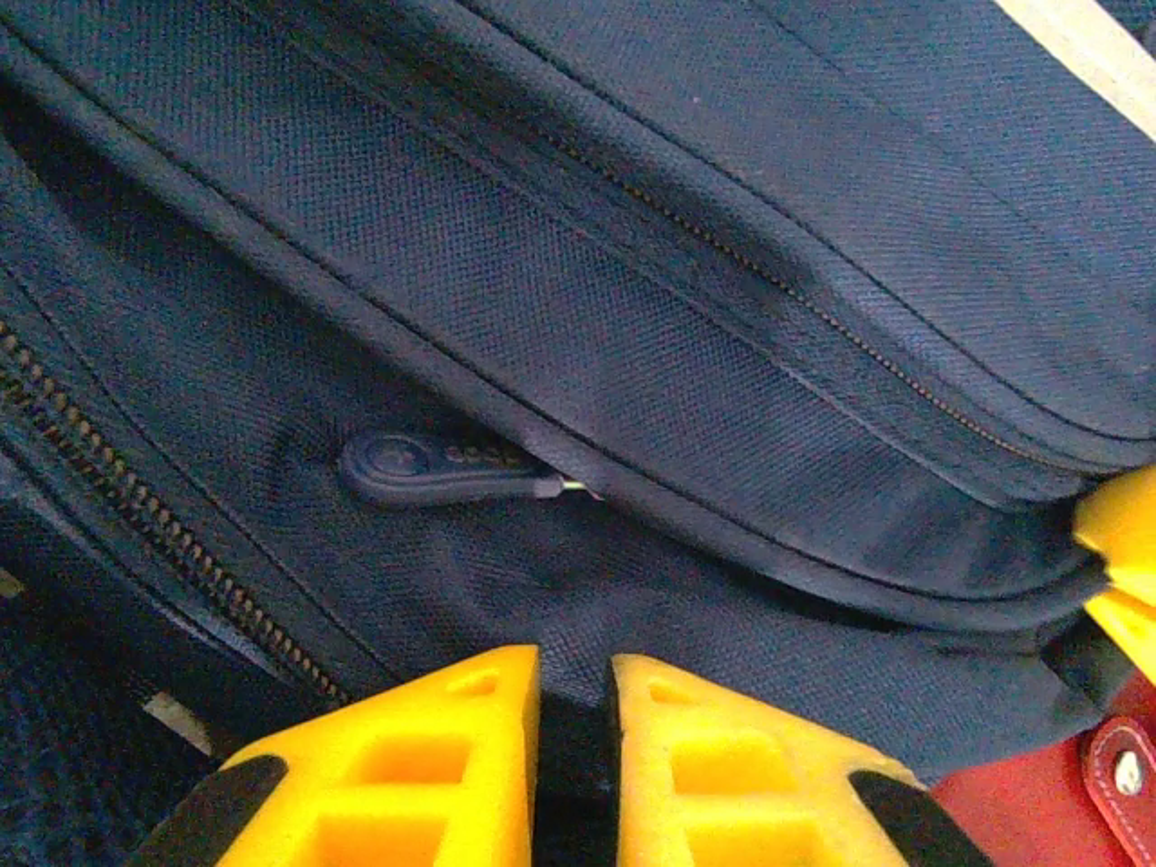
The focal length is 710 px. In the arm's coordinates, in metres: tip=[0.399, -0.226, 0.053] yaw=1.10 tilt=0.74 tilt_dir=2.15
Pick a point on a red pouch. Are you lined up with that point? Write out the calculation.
Red pouch: at (1102, 795)
Where the gripper would land, going straight down: (553, 687)
Error right in the image ≈ 0.140 m
Error up in the image ≈ -0.037 m
Image right, in the arm's axes = (cos(yaw), sin(yaw)) = (cos(1.10), sin(1.10)) = (0.454, 0.891)
Image up, in the arm's axes = (-sin(yaw), cos(yaw)) = (-0.891, 0.454)
Move = error right × image right + error up × image up = 0.140 × (0.454, 0.891) + (-0.037) × (-0.891, 0.454) = (0.097, 0.108) m
New position = tip + move = (0.399, -0.226) + (0.097, 0.108) = (0.496, -0.118) m
Length of the move = √(0.097² + 0.108²) = 0.145 m
Lined up (within 0.02 m)? 0.145 ≥ 0.02, so no
